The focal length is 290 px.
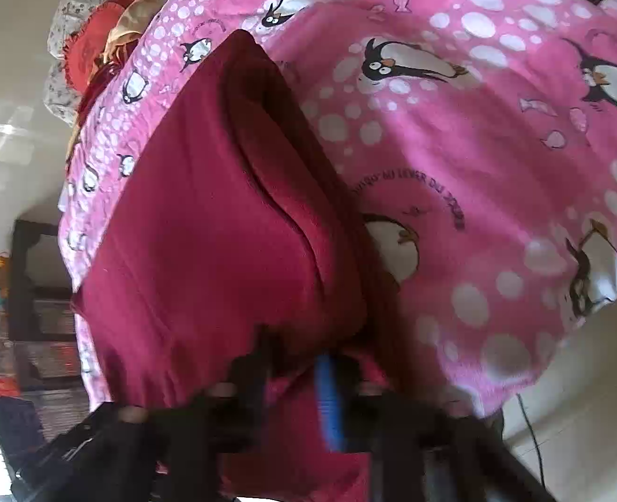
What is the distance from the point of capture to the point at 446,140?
0.349 ft

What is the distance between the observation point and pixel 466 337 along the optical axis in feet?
0.284

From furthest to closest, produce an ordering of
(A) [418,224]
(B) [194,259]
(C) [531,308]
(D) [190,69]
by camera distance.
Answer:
(D) [190,69] > (B) [194,259] > (A) [418,224] > (C) [531,308]

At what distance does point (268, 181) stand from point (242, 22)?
0.208 meters

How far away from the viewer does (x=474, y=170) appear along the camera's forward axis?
9.8 centimetres

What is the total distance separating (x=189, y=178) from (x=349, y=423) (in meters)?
0.144

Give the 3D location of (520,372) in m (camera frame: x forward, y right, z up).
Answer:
(0.073, 0.074, -0.040)

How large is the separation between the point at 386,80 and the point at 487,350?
0.129 metres

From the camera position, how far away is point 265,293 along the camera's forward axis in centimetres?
13.4

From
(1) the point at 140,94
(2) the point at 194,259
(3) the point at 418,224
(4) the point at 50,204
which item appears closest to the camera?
(3) the point at 418,224

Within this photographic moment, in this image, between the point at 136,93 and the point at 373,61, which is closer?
the point at 373,61

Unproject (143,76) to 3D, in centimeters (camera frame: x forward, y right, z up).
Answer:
(28.4, -20.9, 23.2)

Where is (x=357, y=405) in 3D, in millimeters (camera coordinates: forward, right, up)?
(75, 15, -44)

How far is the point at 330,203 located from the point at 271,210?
0.028 m

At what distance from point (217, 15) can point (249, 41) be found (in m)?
0.141

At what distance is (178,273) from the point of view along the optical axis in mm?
165

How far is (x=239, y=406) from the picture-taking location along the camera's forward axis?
0.239ft

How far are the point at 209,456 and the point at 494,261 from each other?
0.339 ft

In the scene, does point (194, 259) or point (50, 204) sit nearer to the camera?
point (194, 259)

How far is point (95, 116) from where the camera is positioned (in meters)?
0.365

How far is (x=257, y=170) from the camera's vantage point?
0.124 meters

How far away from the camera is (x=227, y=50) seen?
141 mm

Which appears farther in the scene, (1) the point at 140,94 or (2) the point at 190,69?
(1) the point at 140,94
